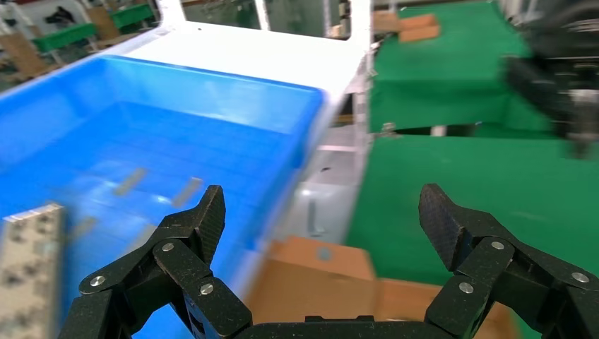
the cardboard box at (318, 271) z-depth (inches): 18.9
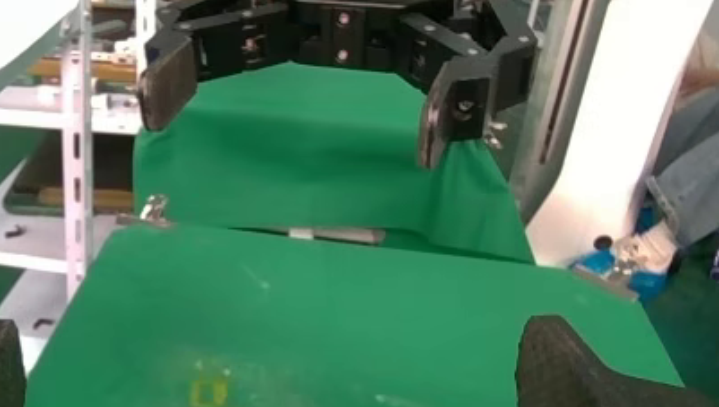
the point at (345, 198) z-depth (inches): 55.4
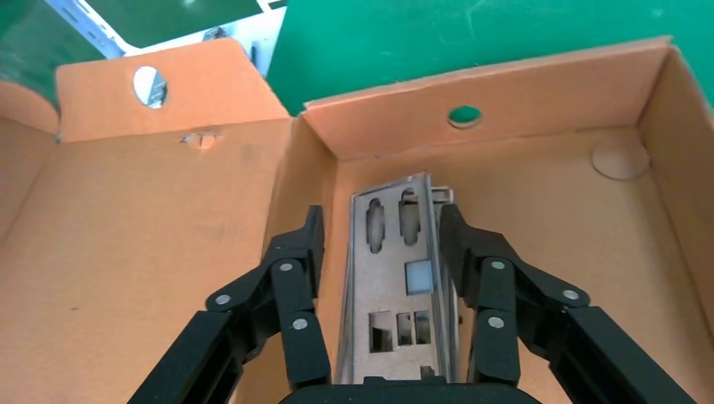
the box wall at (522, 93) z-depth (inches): 7.1
